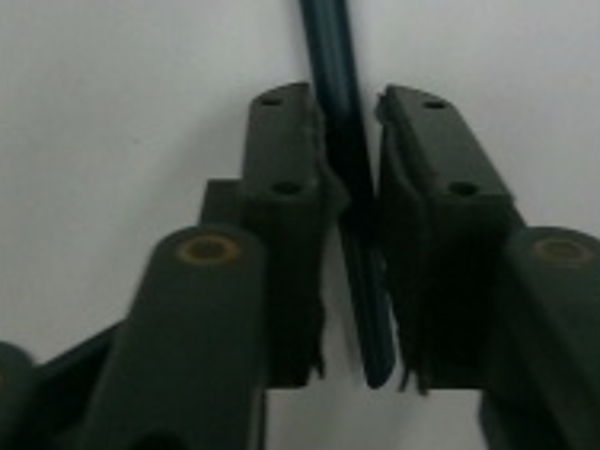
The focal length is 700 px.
Measured from the camera, pixel (486, 256) is 0.081 m away.
Pixel (151, 145) appears at a camera distance of 0.106 m.
The estimated distance from pixel (225, 432) to pixel (512, 327) is 0.035 m.
Along the camera's viewing axis, pixel (14, 97) is 0.103 m out.
When pixel (512, 327) and pixel (20, 49) are compared by camera distance, the farther is pixel (20, 49).
The estimated depth of pixel (445, 87) from the camera is 0.107 m.
Between pixel (20, 49) and pixel (486, 256), the distance is 0.073 m.
From the lens, pixel (225, 432) is about 0.054 m away.
